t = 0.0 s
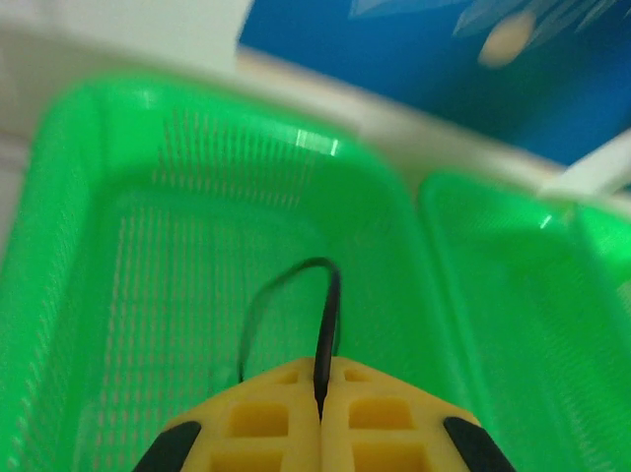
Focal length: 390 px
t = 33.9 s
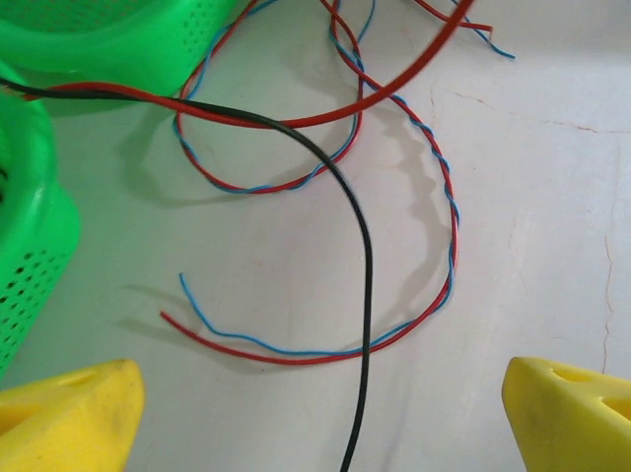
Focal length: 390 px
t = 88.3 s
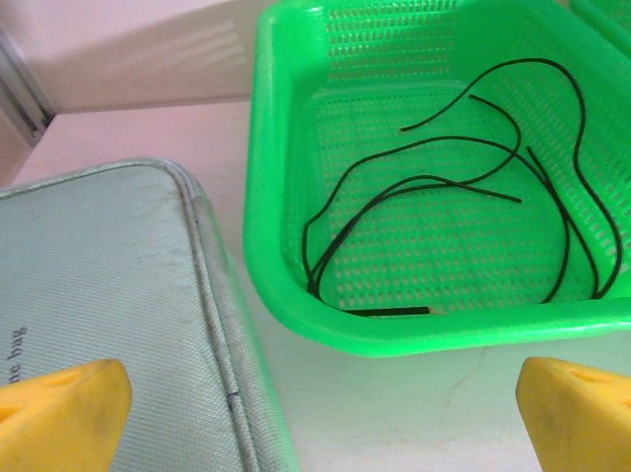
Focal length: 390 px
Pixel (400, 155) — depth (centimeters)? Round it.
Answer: 36
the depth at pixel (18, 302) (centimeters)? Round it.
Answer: 18
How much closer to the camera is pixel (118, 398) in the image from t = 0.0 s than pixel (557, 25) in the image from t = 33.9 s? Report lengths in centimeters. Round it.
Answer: 4
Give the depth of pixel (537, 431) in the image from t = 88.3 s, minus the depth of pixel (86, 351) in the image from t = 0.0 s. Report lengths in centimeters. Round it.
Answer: -15
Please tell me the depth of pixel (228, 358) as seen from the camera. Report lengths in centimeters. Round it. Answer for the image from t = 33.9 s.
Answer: 23
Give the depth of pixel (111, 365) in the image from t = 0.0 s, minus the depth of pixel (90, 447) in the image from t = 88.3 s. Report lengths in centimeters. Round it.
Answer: 17
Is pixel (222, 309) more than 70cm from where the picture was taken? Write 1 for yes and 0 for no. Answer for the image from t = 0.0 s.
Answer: 0
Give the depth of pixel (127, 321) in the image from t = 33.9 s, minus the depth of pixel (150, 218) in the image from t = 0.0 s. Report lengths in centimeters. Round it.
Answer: -8
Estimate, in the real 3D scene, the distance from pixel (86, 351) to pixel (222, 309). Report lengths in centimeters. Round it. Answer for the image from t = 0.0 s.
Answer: 10
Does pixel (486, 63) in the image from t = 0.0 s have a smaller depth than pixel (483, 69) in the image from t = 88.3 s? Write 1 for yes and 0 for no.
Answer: 1
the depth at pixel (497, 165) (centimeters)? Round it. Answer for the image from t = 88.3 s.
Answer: 34
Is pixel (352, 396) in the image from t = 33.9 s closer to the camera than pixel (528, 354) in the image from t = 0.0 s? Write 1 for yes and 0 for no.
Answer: 1
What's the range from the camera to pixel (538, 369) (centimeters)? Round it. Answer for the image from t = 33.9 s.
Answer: 8
